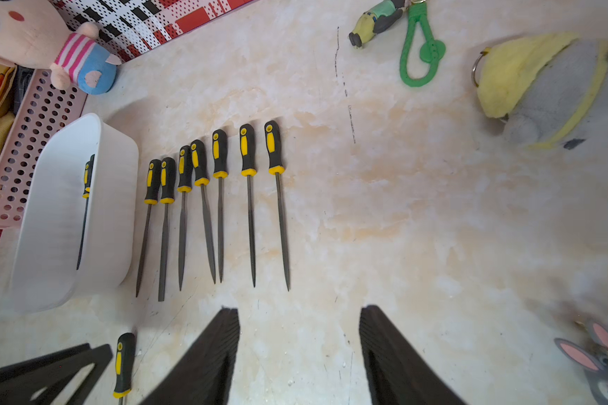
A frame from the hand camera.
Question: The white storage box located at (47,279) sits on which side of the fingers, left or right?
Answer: left

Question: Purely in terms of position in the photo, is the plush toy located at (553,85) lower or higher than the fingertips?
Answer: higher

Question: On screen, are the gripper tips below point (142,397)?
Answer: no

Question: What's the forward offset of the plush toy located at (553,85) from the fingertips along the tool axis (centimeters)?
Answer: 9.5

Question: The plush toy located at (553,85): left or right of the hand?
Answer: right

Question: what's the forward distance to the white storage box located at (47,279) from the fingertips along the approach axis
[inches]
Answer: 7.4

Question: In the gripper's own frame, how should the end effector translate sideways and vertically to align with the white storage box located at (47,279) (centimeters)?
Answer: left 36.7, down 17.3

